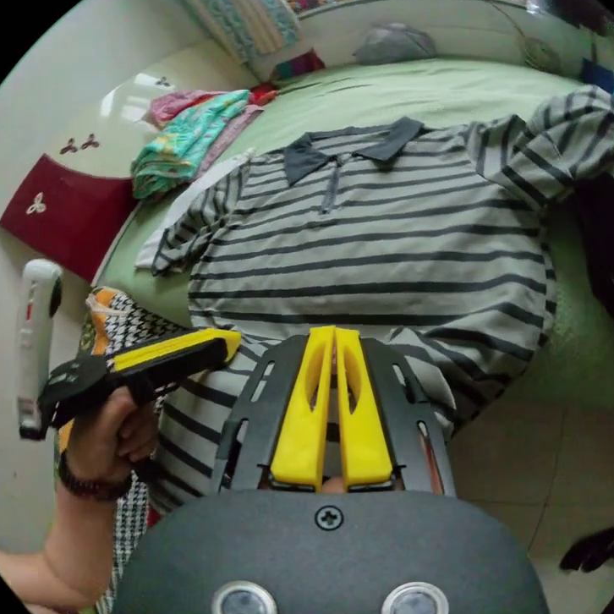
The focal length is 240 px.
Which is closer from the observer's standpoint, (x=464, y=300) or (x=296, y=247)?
(x=464, y=300)

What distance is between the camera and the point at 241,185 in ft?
1.579

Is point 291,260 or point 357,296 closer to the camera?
point 357,296

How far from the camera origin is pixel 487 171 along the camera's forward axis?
0.228m

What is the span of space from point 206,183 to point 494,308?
0.701 meters

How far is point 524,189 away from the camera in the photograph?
0.540 feet

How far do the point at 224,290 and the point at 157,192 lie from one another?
717 millimetres

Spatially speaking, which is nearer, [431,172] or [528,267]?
[528,267]

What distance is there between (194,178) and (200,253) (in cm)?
45.6

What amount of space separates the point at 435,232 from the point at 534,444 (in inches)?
23.78

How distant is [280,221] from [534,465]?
2.659 ft

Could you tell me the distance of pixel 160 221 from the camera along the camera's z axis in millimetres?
675

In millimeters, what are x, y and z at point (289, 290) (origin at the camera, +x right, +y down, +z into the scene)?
(-23, -22, 314)

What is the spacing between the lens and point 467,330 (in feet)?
0.563

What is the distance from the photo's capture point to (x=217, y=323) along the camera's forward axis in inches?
15.20

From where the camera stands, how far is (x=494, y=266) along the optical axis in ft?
0.612

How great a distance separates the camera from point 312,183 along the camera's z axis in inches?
14.72

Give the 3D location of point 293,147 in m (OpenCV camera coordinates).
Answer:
(-0.038, -0.339, 0.450)

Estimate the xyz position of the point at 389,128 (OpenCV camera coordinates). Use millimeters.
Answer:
(144, -352, 372)

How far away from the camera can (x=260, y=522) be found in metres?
0.039

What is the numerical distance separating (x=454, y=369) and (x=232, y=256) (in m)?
0.369
